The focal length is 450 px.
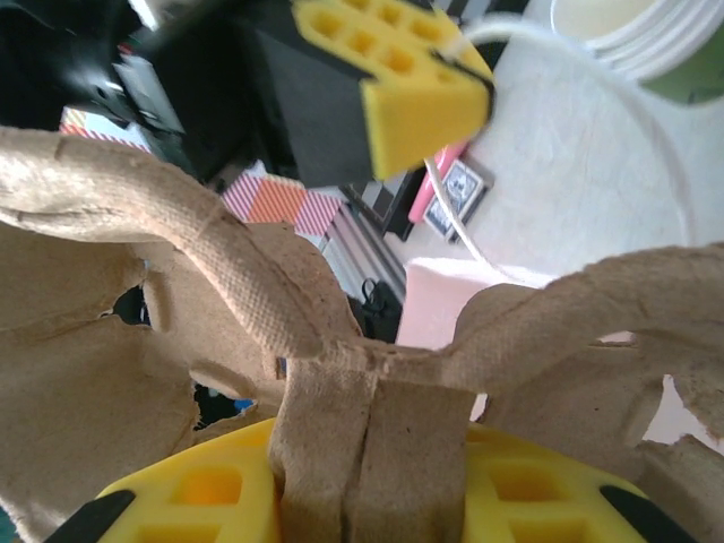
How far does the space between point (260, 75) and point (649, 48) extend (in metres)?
0.27

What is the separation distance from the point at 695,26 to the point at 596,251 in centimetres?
19.9

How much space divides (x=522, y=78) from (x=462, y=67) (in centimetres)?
46.0

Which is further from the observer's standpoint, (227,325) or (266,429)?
(227,325)

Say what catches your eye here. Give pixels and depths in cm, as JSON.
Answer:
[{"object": "brown pulp cup carrier", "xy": [226, 283], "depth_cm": 5.9}]

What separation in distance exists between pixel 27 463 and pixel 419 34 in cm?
15.9

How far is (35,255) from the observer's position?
9.7 centimetres

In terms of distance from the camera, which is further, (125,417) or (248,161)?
(248,161)

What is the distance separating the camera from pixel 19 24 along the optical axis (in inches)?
6.83

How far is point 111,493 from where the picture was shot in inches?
2.47

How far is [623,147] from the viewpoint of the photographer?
0.41m

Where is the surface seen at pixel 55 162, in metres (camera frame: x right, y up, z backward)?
(-0.042, 0.015, -0.061)

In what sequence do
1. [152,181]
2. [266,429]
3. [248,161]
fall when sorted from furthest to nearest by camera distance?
1. [248,161]
2. [266,429]
3. [152,181]

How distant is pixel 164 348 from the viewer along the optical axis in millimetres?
121

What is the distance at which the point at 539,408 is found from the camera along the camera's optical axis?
8.4 centimetres

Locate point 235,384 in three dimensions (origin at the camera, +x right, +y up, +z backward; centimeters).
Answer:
(-3.3, -3.0, -12.0)

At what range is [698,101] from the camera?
1.142ft

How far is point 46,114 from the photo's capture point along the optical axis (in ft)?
0.66
